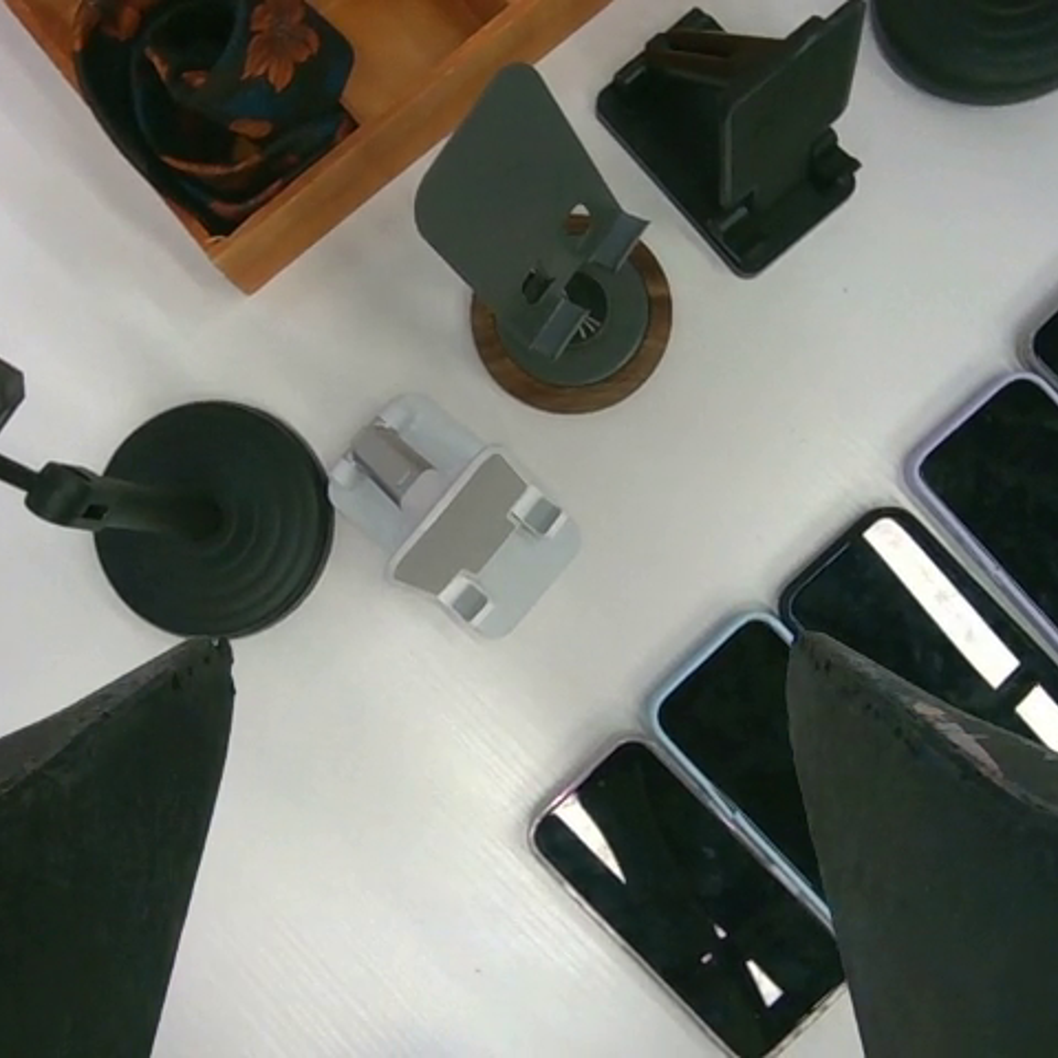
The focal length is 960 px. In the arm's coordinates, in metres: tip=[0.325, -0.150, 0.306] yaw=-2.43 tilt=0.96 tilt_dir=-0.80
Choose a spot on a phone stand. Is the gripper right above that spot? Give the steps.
Phone stand: pixel (726, 104)
Going straight down, the gripper lands at: (557, 617)
Offset right in the image ≈ 0.066 m
Offset up in the image ≈ 0.188 m
Image right, in the arm's axes = (cos(yaw), sin(yaw)) = (cos(-2.43), sin(-2.43)) = (-0.757, -0.653)
Image up, in the arm's axes = (-sin(yaw), cos(yaw)) = (0.653, -0.757)
Move = offset right · image right + offset up · image up = 0.066 · (-0.757, -0.653) + 0.188 · (0.653, -0.757) = (0.073, -0.185) m
Goal = tip + move = (0.325, -0.150) + (0.073, -0.185) = (0.398, -0.335) m
Distance to move = √(0.073² + (-0.185)²) = 0.199 m
Lined up (within 0.02 m)? 0.199 ≥ 0.02, so no
